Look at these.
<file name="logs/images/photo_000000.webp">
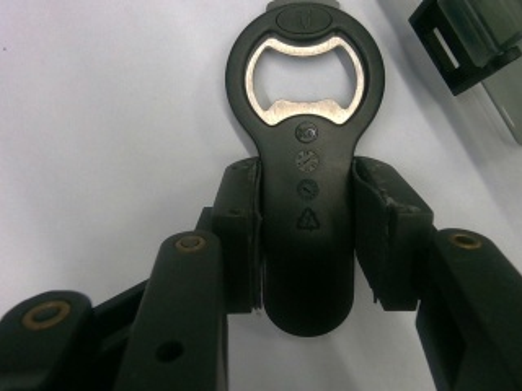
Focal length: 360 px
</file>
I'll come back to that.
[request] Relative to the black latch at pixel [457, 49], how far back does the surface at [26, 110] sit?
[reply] 2.5 cm
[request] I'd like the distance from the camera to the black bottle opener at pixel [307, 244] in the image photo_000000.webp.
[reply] 8.6 cm
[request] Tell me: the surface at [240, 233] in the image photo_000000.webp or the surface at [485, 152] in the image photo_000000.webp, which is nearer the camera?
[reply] the surface at [240, 233] in the image photo_000000.webp
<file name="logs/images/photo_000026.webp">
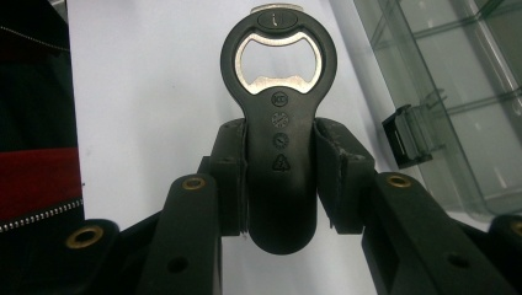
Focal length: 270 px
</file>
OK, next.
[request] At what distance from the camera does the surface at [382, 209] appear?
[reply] 6.6 cm
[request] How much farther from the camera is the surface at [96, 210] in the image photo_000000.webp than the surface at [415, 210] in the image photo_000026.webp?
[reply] 5.2 cm
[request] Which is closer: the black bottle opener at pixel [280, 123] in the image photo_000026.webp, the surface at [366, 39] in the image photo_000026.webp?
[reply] the black bottle opener at pixel [280, 123] in the image photo_000026.webp
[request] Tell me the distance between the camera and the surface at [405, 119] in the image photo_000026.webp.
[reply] 12.0 cm
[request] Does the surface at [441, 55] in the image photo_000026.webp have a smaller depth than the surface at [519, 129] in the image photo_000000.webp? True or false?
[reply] false
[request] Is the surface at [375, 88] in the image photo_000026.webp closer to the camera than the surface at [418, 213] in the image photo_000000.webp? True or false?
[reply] false
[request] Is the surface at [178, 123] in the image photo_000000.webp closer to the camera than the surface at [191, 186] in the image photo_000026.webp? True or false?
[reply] false
